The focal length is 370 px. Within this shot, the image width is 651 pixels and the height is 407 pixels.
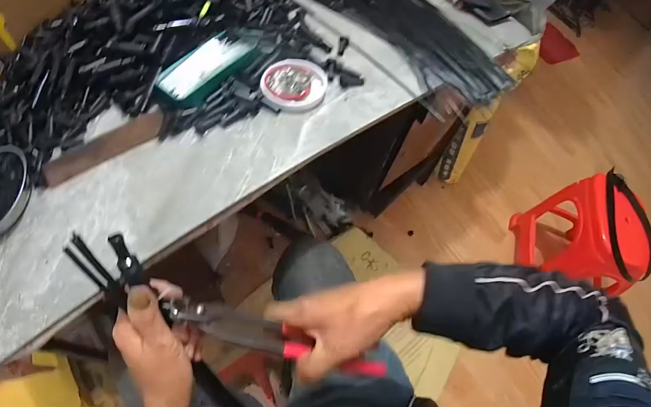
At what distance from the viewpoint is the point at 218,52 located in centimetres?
49.5

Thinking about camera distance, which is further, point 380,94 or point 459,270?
point 380,94

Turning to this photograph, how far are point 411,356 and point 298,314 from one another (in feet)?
3.122

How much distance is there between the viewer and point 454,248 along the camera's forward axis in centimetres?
131.9

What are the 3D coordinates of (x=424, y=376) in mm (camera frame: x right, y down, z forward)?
(337, 553, 1082)

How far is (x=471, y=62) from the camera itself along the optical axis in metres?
0.573

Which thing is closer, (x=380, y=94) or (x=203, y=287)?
(x=380, y=94)

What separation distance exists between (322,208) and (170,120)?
0.845m

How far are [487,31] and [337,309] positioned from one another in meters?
0.691

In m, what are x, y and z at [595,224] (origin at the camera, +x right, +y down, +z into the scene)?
(0.833, 0.043, 0.907)

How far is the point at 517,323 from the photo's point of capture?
0.259m

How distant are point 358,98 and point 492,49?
36.6cm

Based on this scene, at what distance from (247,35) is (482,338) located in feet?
1.726

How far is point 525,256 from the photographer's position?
1235 mm

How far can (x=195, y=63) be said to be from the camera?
0.479m

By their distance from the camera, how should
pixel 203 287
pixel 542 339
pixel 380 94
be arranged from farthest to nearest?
pixel 203 287 > pixel 380 94 > pixel 542 339

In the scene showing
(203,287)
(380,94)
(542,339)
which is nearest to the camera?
(542,339)

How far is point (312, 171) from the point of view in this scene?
1226mm

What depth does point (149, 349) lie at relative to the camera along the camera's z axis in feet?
0.811

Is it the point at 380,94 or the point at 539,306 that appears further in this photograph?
the point at 380,94

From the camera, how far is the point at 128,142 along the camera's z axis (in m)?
0.431

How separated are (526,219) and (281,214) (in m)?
0.970

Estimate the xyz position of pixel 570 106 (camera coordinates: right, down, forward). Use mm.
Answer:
(1642, -672, 2001)
